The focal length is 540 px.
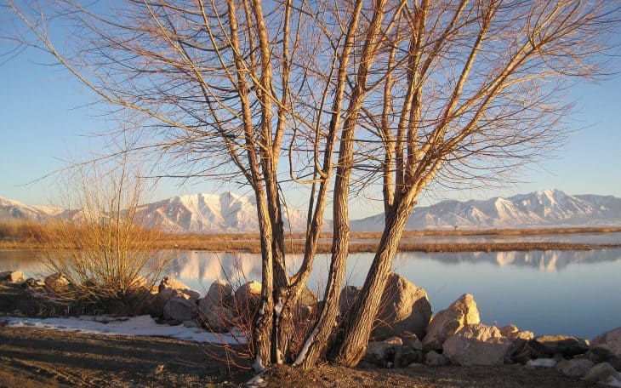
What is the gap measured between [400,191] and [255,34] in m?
2.41

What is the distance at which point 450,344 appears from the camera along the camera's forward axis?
6770 mm

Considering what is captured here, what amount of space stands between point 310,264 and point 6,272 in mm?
11898

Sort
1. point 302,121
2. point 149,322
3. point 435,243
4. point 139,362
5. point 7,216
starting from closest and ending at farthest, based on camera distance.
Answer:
point 302,121, point 139,362, point 149,322, point 435,243, point 7,216

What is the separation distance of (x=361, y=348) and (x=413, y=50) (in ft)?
10.9

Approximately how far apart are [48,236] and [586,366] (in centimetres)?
1068

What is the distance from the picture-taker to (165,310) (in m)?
9.79

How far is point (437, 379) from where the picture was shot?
18.3 ft

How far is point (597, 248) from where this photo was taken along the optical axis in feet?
91.7

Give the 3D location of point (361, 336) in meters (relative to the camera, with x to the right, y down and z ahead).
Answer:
(0.58, 1.61, 6.09)

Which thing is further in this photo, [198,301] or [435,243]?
[435,243]

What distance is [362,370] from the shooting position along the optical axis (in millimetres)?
5875

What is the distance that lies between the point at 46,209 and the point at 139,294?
10.3 ft

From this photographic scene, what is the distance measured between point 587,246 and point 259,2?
91.0ft

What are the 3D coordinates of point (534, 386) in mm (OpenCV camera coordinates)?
(2263, 1945, 5457)

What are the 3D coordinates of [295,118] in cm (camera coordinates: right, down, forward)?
(-15, -74, 528)

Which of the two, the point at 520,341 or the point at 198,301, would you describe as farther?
the point at 198,301

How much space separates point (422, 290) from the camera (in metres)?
9.01

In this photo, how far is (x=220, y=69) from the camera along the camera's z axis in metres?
5.36

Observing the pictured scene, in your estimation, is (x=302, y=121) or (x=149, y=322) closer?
(x=302, y=121)

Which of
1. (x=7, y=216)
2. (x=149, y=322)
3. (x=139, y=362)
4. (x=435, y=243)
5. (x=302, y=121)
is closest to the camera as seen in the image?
(x=302, y=121)

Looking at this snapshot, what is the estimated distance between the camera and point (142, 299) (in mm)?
10852

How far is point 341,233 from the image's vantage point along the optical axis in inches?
237
